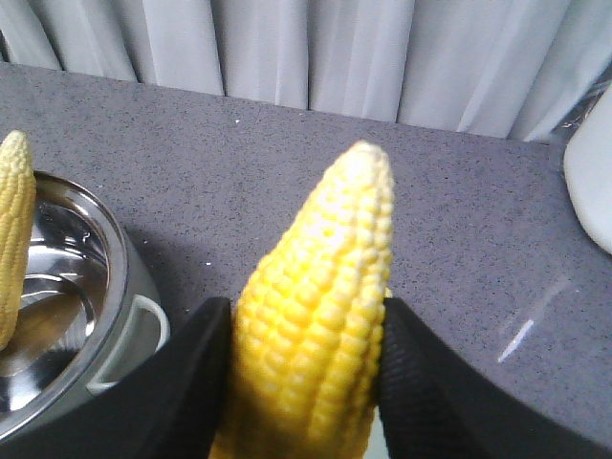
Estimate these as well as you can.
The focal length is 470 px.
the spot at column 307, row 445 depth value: 3.9 in
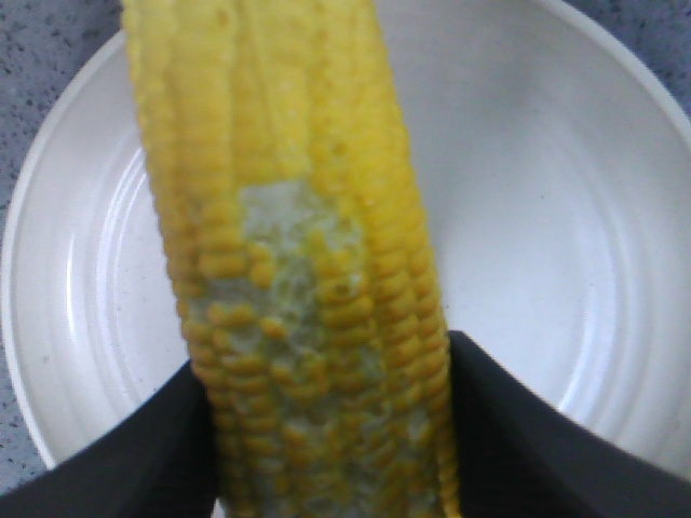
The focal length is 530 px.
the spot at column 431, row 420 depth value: 3.8 in
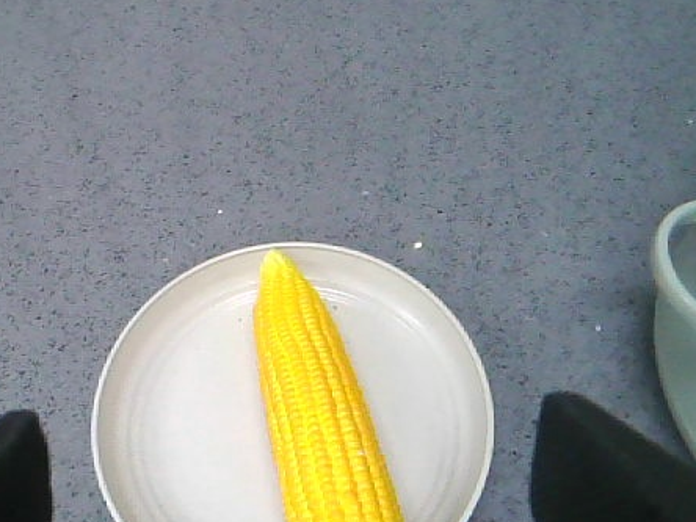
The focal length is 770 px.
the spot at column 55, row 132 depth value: 20.6 in
